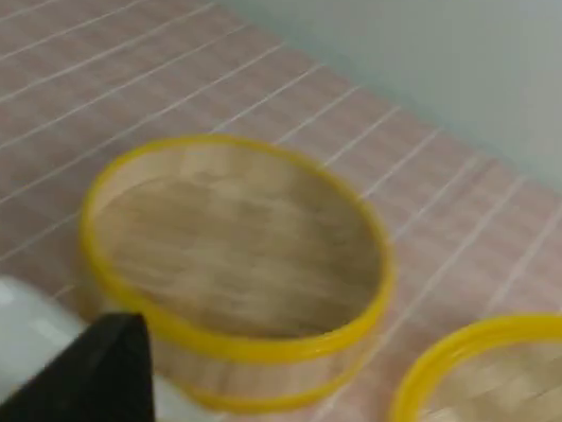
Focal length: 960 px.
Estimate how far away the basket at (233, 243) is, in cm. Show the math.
Real size ≈ 23.9 cm
Edges: (108, 167), (362, 363)
Size in pixels = √((362 - 108)² + (363 - 167)²) = 321 px
Distance from the camera = focal length × real size / size in pixels = 960 × 23.9 / 321 = 71.5 cm
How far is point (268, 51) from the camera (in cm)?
104.1
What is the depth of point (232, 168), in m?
0.791
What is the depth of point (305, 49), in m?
1.049
